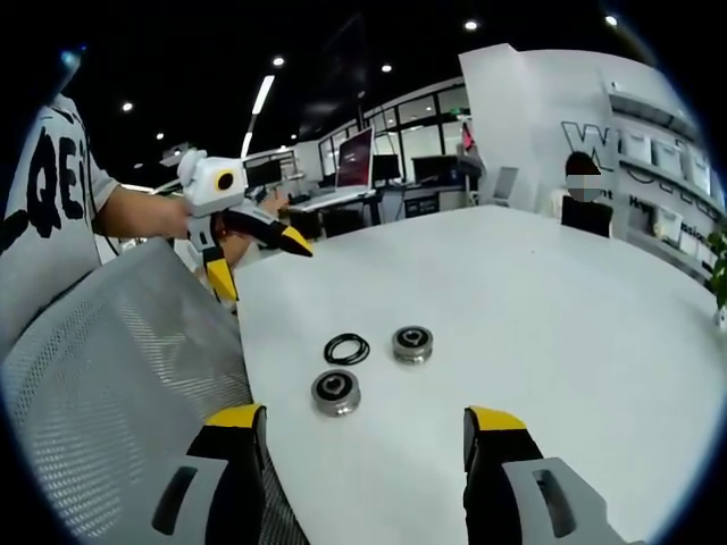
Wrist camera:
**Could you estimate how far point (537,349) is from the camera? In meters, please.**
0.210 m

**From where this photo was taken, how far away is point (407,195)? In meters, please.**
2.005 m

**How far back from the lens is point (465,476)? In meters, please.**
0.118 m

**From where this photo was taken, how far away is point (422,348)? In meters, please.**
0.224 m

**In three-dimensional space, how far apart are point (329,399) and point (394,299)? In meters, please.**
0.196 m

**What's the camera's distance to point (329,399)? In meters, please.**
0.179 m

